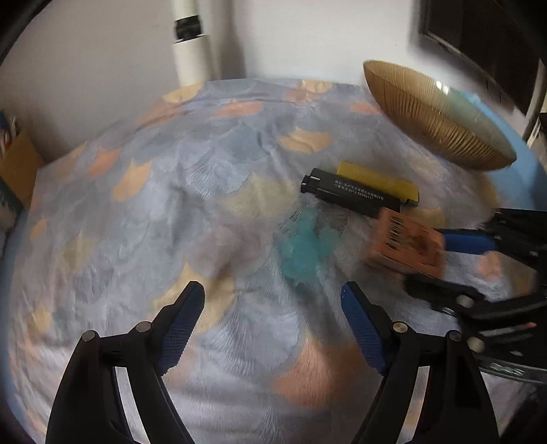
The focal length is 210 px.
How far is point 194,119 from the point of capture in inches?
8.03

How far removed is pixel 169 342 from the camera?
0.215 ft

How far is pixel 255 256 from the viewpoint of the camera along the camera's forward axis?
0.438 feet

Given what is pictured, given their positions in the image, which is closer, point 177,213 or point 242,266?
point 242,266

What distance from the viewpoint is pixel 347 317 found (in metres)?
0.098

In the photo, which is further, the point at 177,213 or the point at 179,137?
the point at 179,137

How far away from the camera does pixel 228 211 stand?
0.154 metres

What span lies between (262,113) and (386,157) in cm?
14.1

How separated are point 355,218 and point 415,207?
64mm

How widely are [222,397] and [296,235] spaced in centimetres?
11.2

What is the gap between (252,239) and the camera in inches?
5.53

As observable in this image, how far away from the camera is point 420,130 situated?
0.169m

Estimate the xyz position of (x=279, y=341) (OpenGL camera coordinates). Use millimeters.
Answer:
(3, -65, -103)

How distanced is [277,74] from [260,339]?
1.179 ft

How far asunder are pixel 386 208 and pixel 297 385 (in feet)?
0.405

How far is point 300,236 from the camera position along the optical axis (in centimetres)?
14.1

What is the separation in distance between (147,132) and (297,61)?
0.255 m

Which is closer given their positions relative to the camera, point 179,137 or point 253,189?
point 253,189

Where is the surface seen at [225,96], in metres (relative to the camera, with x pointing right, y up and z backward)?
(-0.056, 0.150, -0.217)

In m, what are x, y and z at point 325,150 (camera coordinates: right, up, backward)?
(0.051, 0.070, -0.196)

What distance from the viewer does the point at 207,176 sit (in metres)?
0.167

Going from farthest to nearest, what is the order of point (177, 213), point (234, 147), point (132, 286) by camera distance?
point (234, 147)
point (177, 213)
point (132, 286)

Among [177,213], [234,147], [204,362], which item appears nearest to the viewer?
[204,362]
